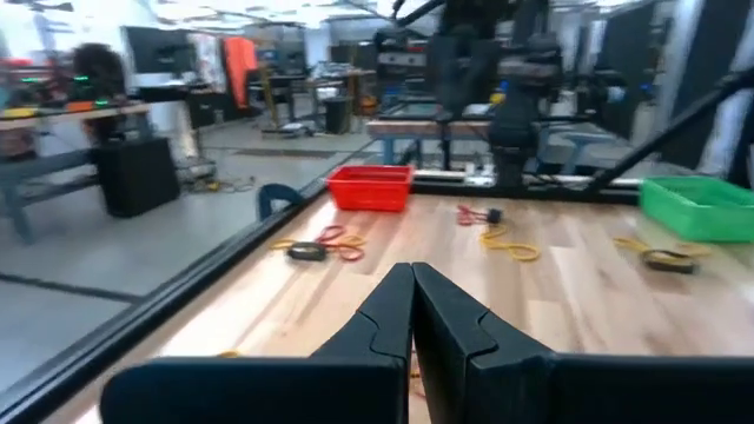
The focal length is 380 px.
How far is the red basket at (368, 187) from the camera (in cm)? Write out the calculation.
True size ≈ 14.1 cm
Edges: (329, 189), (409, 189)
Size in pixels = 409 − 329 = 80 px
Depth = focal length × true size / size in pixels = 380 × 14.1 / 80 = 67.0 cm
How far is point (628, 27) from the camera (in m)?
3.808
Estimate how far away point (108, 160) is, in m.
3.007
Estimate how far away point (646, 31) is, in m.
3.682
